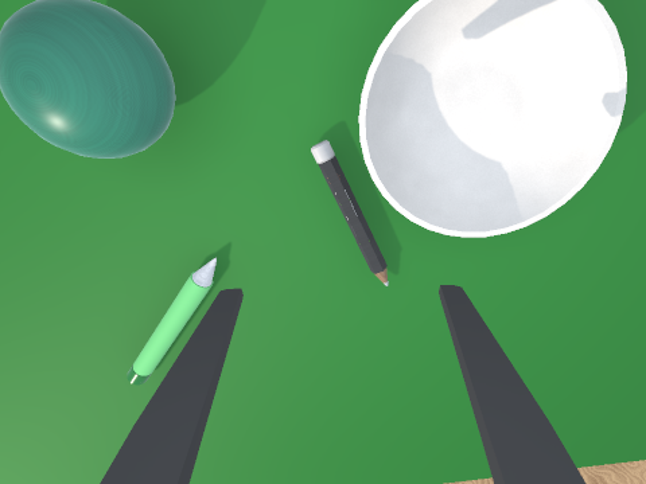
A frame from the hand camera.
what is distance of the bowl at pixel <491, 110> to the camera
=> It's about 17.6 cm away.
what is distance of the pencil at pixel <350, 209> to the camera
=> It's about 20.2 cm away.
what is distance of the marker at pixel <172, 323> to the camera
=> It's about 24.8 cm away.
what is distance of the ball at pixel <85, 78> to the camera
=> It's about 14.2 cm away.
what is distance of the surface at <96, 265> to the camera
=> It's about 25.6 cm away.
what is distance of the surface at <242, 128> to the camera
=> It's about 20.2 cm away.
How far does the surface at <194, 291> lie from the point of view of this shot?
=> 23.4 cm or so.
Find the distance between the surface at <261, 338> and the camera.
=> About 26.3 cm.
